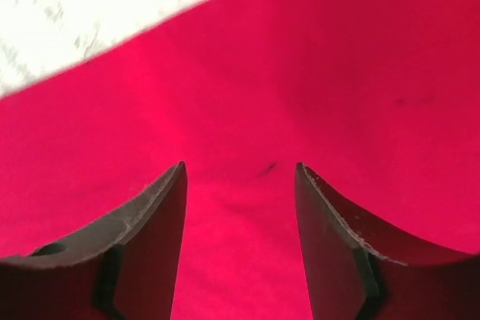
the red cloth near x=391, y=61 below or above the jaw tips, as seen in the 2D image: above
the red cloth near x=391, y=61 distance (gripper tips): 9.8 centimeters
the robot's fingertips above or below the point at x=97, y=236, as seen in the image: above
